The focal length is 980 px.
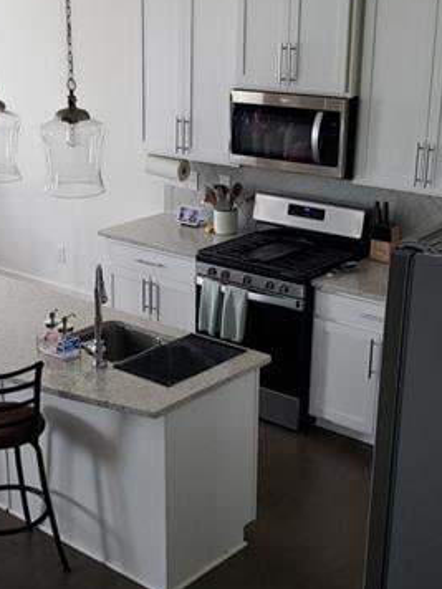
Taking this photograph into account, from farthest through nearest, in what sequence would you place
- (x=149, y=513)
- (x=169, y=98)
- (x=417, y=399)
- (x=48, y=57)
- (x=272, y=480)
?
(x=48, y=57)
(x=169, y=98)
(x=272, y=480)
(x=149, y=513)
(x=417, y=399)

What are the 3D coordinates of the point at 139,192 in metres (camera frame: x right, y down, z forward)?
(-0.60, -0.75, 7.19)

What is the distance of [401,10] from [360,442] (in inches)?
93.7

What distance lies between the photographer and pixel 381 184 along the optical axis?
5.58 meters

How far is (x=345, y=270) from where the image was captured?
224 inches

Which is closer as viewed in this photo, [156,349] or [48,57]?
[156,349]

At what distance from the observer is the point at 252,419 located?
4.52 m

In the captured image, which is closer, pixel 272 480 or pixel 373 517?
pixel 373 517

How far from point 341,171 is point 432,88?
0.68 m

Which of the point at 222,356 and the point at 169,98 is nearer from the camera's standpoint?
the point at 222,356

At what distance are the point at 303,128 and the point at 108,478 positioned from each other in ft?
8.02

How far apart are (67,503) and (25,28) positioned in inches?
174

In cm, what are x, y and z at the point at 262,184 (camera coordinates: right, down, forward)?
(27, -72, 648)

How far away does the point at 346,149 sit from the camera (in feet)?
18.3

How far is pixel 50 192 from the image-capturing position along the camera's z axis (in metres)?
4.63

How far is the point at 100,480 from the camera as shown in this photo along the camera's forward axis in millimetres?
4370

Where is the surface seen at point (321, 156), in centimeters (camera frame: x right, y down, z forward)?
(57, -79, 567)

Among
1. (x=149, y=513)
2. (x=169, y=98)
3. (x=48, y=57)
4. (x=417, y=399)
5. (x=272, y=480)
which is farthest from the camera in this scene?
(x=48, y=57)

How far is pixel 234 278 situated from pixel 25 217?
2.92 metres

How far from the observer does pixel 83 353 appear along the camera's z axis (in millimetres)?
4484

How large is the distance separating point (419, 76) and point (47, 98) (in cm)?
340

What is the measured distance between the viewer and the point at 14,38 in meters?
7.73

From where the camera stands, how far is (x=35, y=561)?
4.44 m
